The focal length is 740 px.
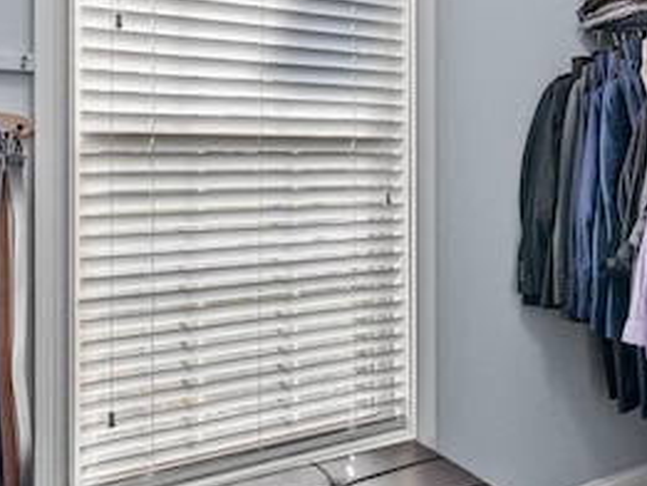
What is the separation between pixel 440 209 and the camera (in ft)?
7.21

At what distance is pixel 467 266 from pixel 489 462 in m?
0.61

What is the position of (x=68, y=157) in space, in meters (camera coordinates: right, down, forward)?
(-0.56, -0.20, 1.67)

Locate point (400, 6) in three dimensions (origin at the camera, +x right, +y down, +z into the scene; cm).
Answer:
(22, -69, 206)

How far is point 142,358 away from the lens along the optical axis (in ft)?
6.04

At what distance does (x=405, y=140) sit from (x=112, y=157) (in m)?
0.82

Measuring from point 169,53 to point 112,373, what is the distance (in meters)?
0.77

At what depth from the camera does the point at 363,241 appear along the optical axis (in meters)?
2.11

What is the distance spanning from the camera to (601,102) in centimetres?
211

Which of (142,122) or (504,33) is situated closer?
(142,122)

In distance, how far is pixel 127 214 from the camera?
70.0 inches

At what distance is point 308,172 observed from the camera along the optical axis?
6.57 ft

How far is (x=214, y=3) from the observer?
1.81 meters

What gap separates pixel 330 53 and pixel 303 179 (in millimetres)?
357

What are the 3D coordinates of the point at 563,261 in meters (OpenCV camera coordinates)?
(0.74, 0.05, 2.22)

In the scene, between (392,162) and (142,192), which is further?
(392,162)

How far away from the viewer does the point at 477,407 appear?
232 centimetres

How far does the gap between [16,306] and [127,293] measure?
0.24 m

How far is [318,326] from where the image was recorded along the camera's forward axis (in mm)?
2059

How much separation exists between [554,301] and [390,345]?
52 cm
